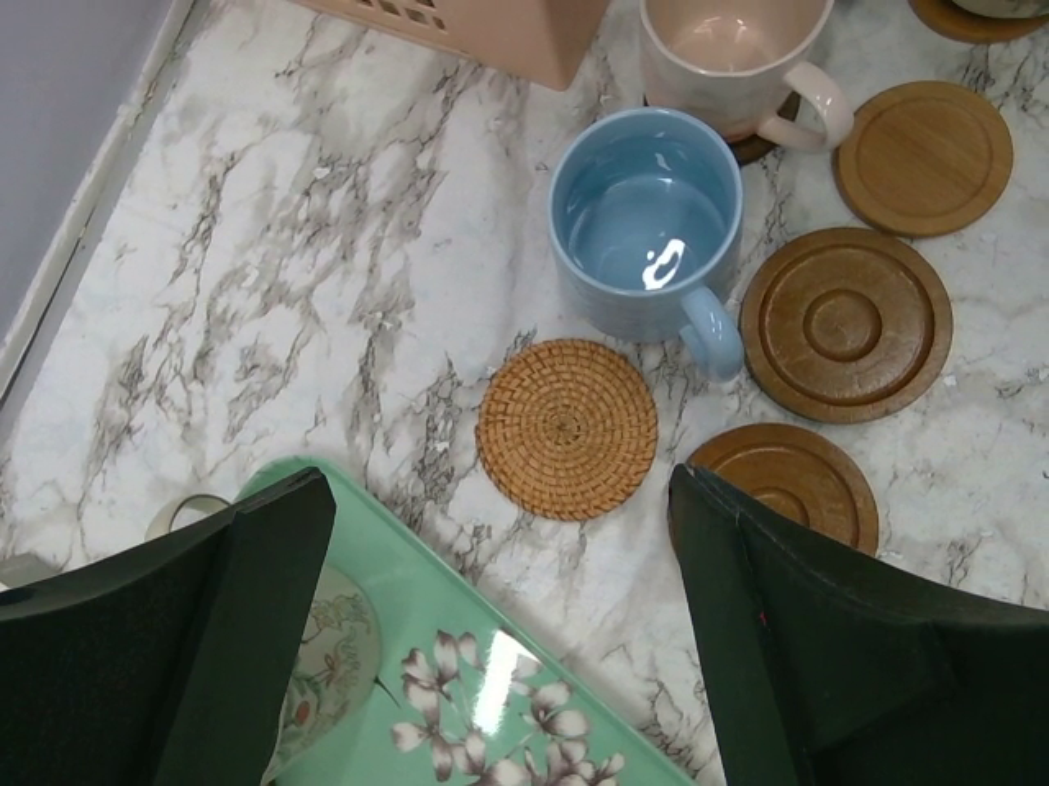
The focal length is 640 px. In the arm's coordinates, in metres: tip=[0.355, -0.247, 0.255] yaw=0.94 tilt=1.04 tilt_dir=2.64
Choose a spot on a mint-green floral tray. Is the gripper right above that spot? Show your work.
Mint-green floral tray: pixel (479, 711)
Where the gripper would land: (599, 490)
Error right in the picture ≈ -0.073 m
Error up in the picture ≈ -0.127 m
Picture right, in the arm's axes = (cos(yaw), sin(yaw)) = (cos(0.94), sin(0.94)) = (0.590, 0.808)
Picture up, in the arm's axes = (-sin(yaw), cos(yaw)) = (-0.808, 0.590)
Move = error right × picture right + error up × picture up = -0.073 × (0.590, 0.808) + (-0.127) × (-0.808, 0.590) = (0.060, -0.134) m
Goal = tip + move = (0.355, -0.247) + (0.060, -0.134) = (0.415, -0.381) m
Distance to move = √(0.060² + (-0.134)²) = 0.147 m
Lined up (within 0.02 m)? 0.147 ≥ 0.02, so no
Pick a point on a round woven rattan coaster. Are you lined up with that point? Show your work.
Round woven rattan coaster: pixel (566, 426)
Where the gripper would land: (599, 490)
Error right in the picture ≈ -0.019 m
Error up in the picture ≈ 0.038 m
Picture right, in the arm's axes = (cos(yaw), sin(yaw)) = (cos(0.94), sin(0.94)) = (0.590, 0.808)
Picture up, in the arm's axes = (-sin(yaw), cos(yaw)) = (-0.808, 0.590)
Move = error right × picture right + error up × picture up = -0.019 × (0.590, 0.808) + 0.038 × (-0.808, 0.590) = (-0.042, 0.007) m
Goal = tip + move = (0.355, -0.247) + (-0.042, 0.007) = (0.313, -0.240) m
Distance to move = √((-0.042)² + 0.007²) = 0.043 m
Lined up (within 0.02 m)? 0.043 ≥ 0.02, so no
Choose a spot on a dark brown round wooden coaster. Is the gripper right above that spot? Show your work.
Dark brown round wooden coaster: pixel (846, 323)
Where the gripper would land: (599, 490)
Error right in the picture ≈ 0.139 m
Error up in the picture ≈ 0.091 m
Picture right, in the arm's axes = (cos(yaw), sin(yaw)) = (cos(0.94), sin(0.94)) = (0.590, 0.808)
Picture up, in the arm's axes = (-sin(yaw), cos(yaw)) = (-0.808, 0.590)
Move = error right × picture right + error up × picture up = 0.139 × (0.590, 0.808) + 0.091 × (-0.808, 0.590) = (0.008, 0.166) m
Goal = tip + move = (0.355, -0.247) + (0.008, 0.166) = (0.363, -0.081) m
Distance to move = √(0.008² + 0.166²) = 0.166 m
Lined up (within 0.02 m)? 0.166 ≥ 0.02, so no
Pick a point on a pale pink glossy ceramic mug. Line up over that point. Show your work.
Pale pink glossy ceramic mug: pixel (718, 40)
Where the gripper would land: (599, 490)
Error right in the picture ≈ 0.078 m
Error up in the picture ≈ 0.261 m
Picture right, in the arm's axes = (cos(yaw), sin(yaw)) = (cos(0.94), sin(0.94)) = (0.590, 0.808)
Picture up, in the arm's axes = (-sin(yaw), cos(yaw)) = (-0.808, 0.590)
Move = error right × picture right + error up × picture up = 0.078 × (0.590, 0.808) + 0.261 × (-0.808, 0.590) = (-0.165, 0.217) m
Goal = tip + move = (0.355, -0.247) + (-0.165, 0.217) = (0.190, -0.030) m
Distance to move = √((-0.165)² + 0.217²) = 0.273 m
Lined up before moving (within 0.02 m)? 0.273 ≥ 0.02, so no
